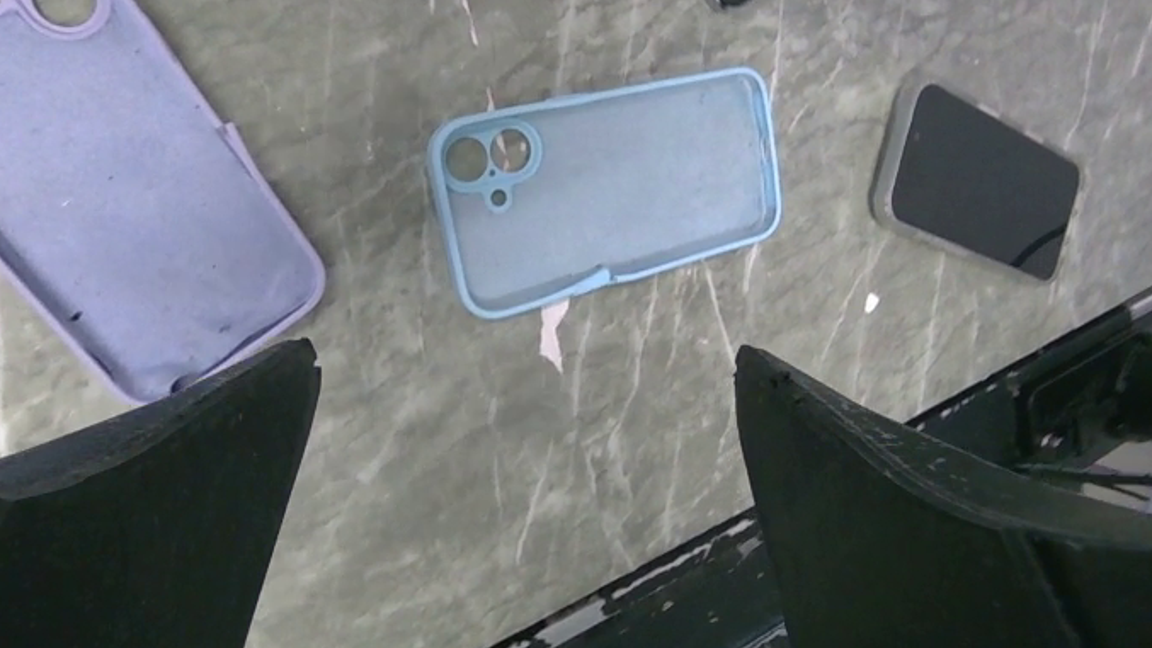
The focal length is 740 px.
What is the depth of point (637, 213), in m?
0.303
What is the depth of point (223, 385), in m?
0.113
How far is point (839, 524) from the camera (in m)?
0.094
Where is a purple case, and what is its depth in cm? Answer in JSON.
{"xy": [39, 108], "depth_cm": 21.6}
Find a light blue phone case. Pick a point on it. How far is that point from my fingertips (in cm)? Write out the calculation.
Where the fingertips would meet: at (520, 359), depth ≈ 14.9 cm
Light blue phone case: at (599, 187), depth ≈ 29.5 cm
Forward = object depth − fingertip depth = 29.5 − 14.9 = 14.6 cm
Right of the fingertips ≈ 2.6 cm
Down from the fingertips ≈ -5.2 cm
Total distance = √(forward² + right² + down²) = √(14.6² + 2.6² + (-5.2)²) = 15.7 cm
